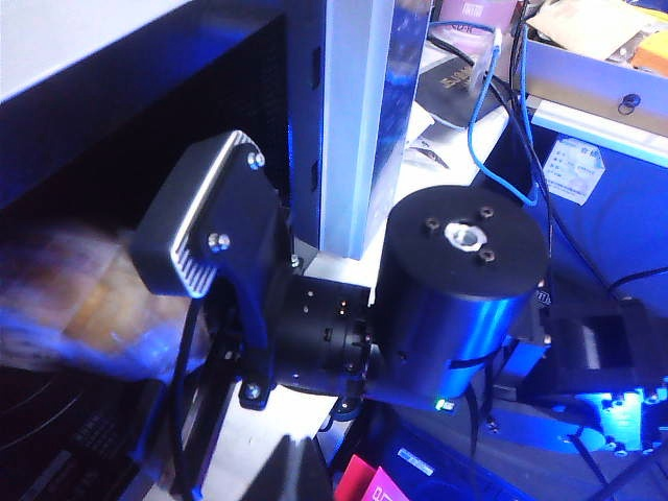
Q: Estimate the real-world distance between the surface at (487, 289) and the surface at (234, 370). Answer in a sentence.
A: Going straight from the surface at (487, 289) to the surface at (234, 370) covers 126 mm.
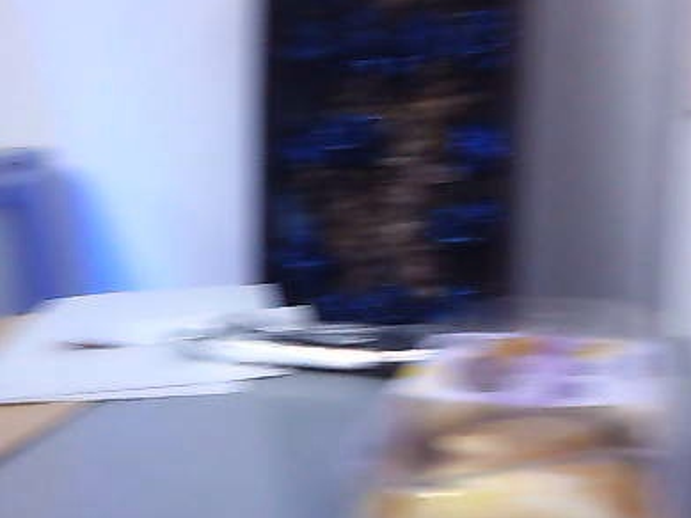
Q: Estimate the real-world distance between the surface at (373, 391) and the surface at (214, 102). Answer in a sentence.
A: Going straight from the surface at (373, 391) to the surface at (214, 102) covers 531 mm.
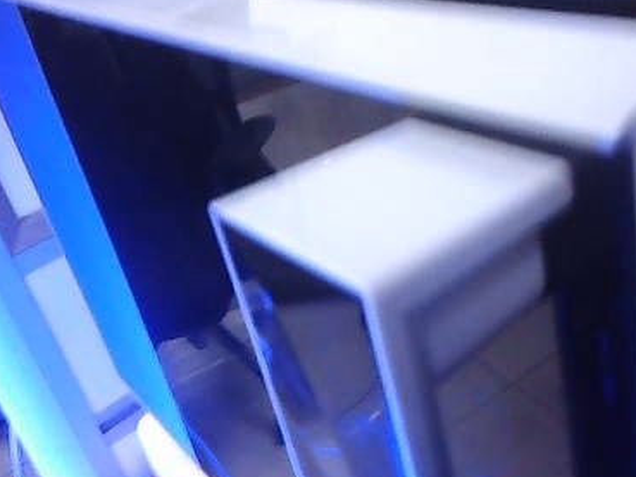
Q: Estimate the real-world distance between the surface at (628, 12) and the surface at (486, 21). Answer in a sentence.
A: Going straight from the surface at (628, 12) to the surface at (486, 21) covers 25 mm.
